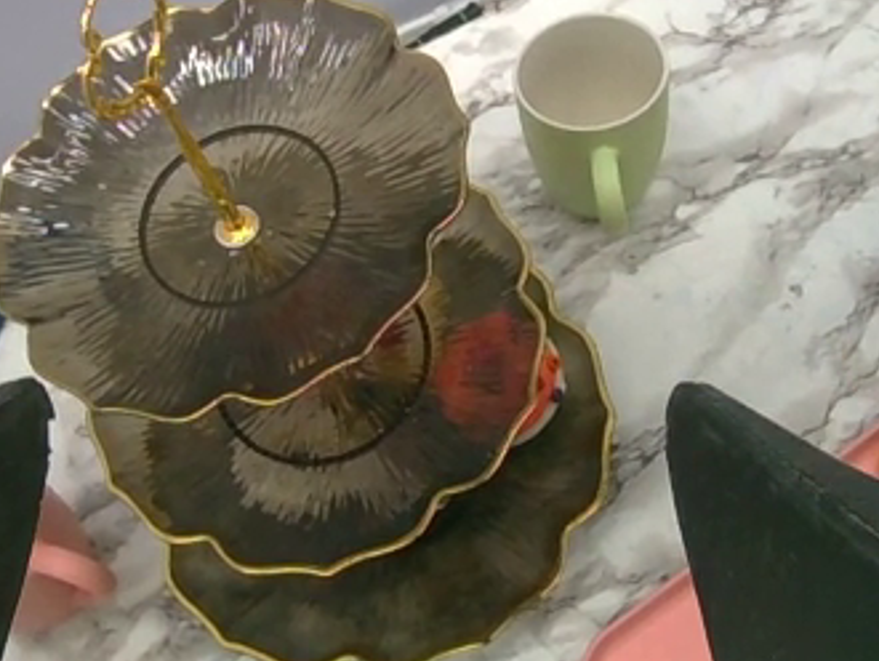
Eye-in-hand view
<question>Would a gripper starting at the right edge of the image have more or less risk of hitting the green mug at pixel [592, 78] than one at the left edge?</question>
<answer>More</answer>
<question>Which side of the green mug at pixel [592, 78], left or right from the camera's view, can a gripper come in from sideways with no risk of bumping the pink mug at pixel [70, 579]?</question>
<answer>Right</answer>
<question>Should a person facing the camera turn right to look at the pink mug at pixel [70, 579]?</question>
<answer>Yes</answer>
